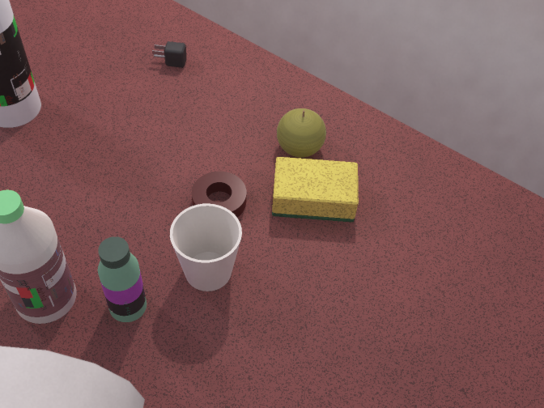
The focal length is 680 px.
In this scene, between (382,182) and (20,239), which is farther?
(382,182)

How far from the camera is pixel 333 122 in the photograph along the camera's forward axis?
953 mm

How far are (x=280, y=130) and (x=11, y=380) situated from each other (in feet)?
2.078

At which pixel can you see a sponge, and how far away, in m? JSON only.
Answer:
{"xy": [316, 189], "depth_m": 0.828}

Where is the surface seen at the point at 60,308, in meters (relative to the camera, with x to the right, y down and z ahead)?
(-0.231, 0.115, 0.742)

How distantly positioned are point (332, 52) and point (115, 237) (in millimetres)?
787

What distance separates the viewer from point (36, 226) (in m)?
0.656

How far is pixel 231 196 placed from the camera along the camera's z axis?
2.765ft

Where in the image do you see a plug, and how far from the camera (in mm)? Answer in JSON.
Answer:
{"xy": [172, 53], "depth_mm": 986}

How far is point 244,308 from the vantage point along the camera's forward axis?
30.34 inches

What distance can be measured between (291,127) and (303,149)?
0.032 m

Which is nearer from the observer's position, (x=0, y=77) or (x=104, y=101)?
(x=0, y=77)

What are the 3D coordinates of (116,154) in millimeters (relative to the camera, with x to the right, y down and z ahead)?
(-207, -66, 902)

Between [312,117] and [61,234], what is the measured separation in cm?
34.5

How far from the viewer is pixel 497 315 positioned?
30.69 inches

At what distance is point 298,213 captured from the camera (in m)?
0.841

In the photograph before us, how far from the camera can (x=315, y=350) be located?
74.3 centimetres

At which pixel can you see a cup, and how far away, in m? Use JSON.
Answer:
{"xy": [206, 242], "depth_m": 0.798}

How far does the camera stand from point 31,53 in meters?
1.016
